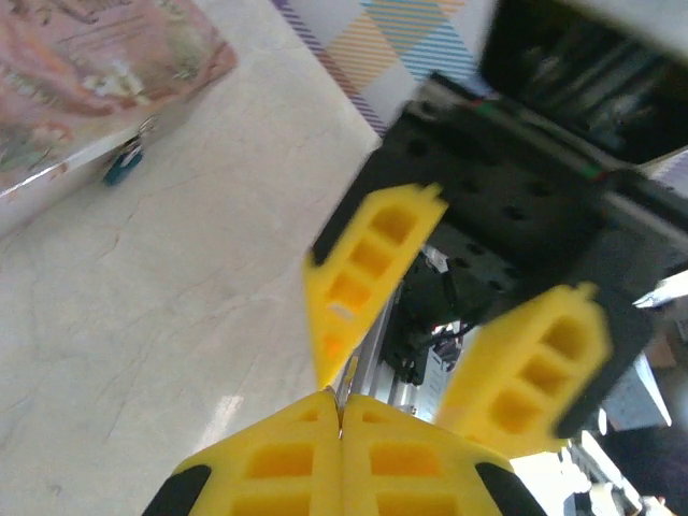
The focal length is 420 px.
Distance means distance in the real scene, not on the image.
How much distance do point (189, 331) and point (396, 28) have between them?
0.550 meters

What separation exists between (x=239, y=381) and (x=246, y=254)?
116mm

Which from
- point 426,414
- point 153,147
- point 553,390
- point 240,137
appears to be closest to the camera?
point 553,390

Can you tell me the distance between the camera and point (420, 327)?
0.528 metres

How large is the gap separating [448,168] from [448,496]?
0.290 feet

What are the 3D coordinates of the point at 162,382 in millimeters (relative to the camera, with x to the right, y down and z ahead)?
(-123, 86, 295)

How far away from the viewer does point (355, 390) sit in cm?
42.6

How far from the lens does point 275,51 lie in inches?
21.71

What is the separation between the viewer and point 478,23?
60.1 cm

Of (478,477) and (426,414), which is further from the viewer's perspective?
(426,414)

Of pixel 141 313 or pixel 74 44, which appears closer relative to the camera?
pixel 74 44

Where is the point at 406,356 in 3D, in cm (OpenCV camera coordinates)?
(8.1, 11.4, 49.6)

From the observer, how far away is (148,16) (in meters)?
0.294

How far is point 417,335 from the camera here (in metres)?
0.522

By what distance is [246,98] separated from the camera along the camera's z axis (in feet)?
1.555

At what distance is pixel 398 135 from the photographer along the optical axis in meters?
0.129

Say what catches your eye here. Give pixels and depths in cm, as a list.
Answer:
- padlock (124, 163): 28.8 cm
- pink tin (75, 66): 24.0 cm
